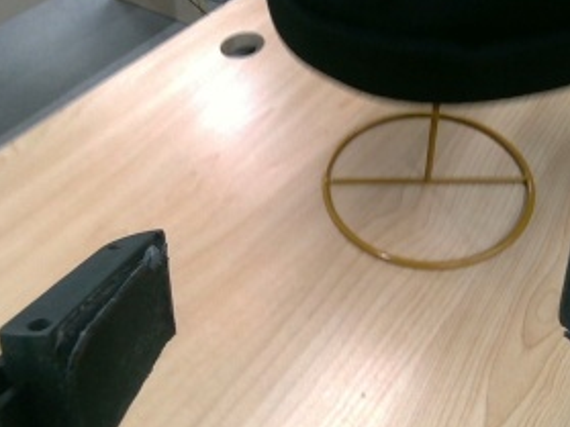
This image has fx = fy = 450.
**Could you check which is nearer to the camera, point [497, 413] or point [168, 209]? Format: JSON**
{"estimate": "point [497, 413]"}

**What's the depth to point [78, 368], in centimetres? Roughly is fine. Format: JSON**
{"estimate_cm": 6}

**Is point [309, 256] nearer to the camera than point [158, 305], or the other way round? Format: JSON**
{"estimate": "point [158, 305]"}

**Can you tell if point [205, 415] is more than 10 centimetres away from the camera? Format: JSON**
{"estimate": true}

